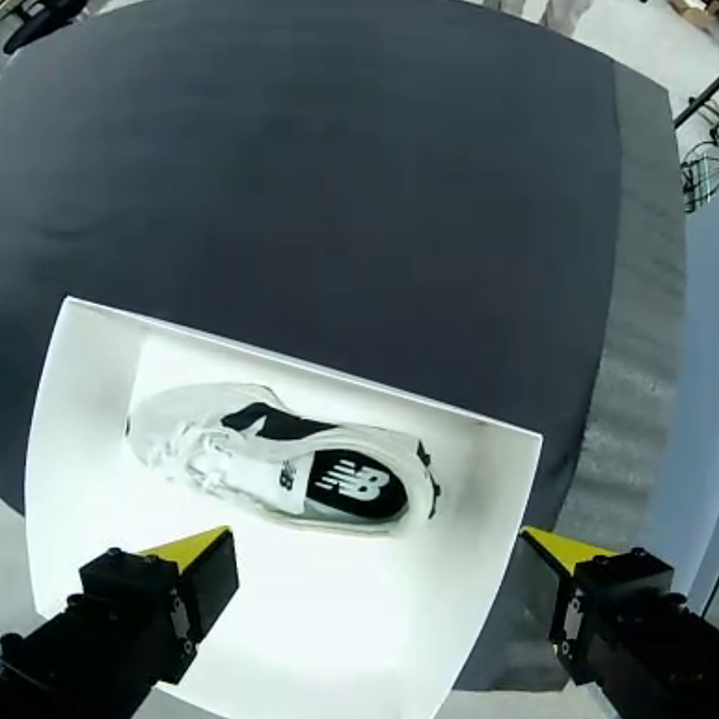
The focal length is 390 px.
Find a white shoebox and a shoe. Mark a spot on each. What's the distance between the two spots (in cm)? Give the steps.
White shoebox: at (338, 647), depth ~ 36.2 cm
Shoe: at (226, 440), depth ~ 29.0 cm
Difference across the image ~ 25.5 cm
Depth difference = 36.2 - 29.0 = 7.2 cm
Straight-line distance = sqrt(difference across the image**2 + depth difference**2) = sqrt(25.5**2 + 7.2**2) = 26.5 cm
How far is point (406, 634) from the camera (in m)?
0.365
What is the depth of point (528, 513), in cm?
37.5
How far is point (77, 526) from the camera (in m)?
0.302
